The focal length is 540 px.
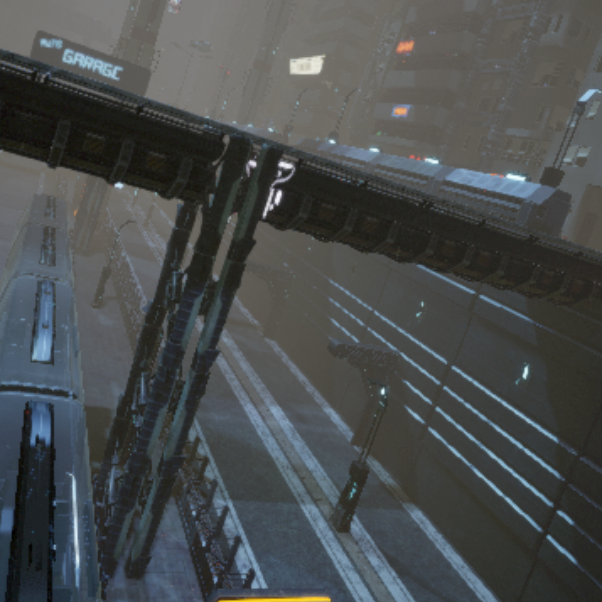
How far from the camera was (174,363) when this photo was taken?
13593mm

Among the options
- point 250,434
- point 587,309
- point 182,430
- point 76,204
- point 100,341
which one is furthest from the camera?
point 76,204

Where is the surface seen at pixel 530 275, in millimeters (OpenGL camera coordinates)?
(6728, 904, -16968)

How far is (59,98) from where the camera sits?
972 cm

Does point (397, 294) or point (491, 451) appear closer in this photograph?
point (491, 451)

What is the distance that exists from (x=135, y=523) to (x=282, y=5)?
58.3 meters

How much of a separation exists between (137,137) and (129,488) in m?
8.89

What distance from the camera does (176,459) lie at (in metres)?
14.6

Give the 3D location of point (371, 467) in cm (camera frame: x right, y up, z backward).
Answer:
(298, -723, -2623)

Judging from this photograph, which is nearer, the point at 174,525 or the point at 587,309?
the point at 174,525

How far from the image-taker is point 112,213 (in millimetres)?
59783

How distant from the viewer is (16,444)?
12751 mm

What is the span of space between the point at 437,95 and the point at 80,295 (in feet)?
102

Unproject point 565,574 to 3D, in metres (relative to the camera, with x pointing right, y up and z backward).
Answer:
(7.87, -8.04, -18.91)

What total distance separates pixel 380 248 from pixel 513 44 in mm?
34158

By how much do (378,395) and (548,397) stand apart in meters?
8.29

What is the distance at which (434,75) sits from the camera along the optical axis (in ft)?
140

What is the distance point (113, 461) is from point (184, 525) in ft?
11.3

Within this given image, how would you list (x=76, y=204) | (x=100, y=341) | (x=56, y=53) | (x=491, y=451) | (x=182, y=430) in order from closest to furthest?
(x=182, y=430) < (x=491, y=451) < (x=100, y=341) < (x=56, y=53) < (x=76, y=204)

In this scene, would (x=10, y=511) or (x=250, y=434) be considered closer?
(x=10, y=511)

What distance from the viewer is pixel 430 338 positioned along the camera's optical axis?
83.5 feet

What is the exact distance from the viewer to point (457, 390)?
23.4 m

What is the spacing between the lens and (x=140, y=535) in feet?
49.2
